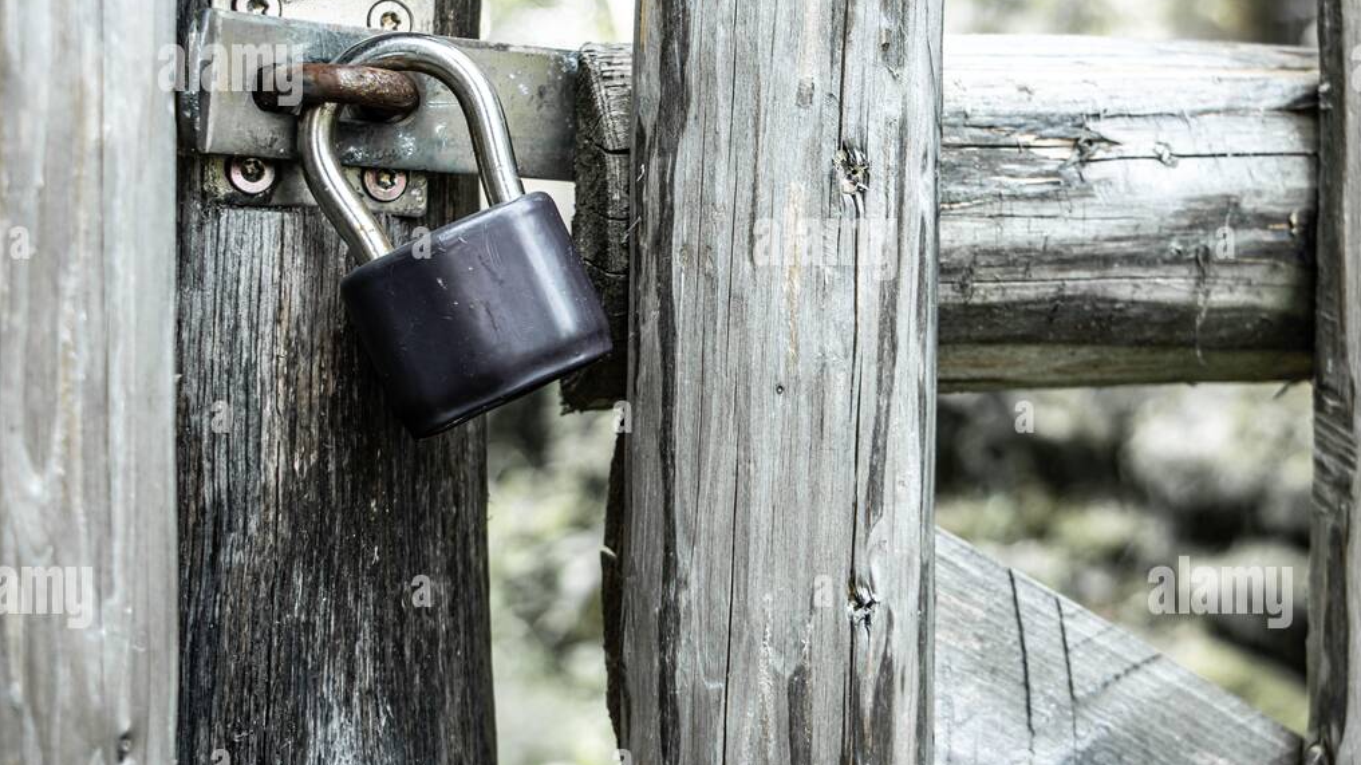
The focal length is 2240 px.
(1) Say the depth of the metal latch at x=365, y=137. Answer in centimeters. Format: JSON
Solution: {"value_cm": 56.3}
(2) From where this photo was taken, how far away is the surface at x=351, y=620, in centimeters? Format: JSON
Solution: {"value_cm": 57.9}
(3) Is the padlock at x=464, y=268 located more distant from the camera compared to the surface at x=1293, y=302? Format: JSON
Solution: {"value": false}
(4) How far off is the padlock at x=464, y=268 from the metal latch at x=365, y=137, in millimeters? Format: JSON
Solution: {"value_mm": 62}
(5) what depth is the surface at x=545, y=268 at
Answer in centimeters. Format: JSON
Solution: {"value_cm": 52.6}
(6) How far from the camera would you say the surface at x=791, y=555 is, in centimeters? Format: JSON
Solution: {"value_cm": 54.7}
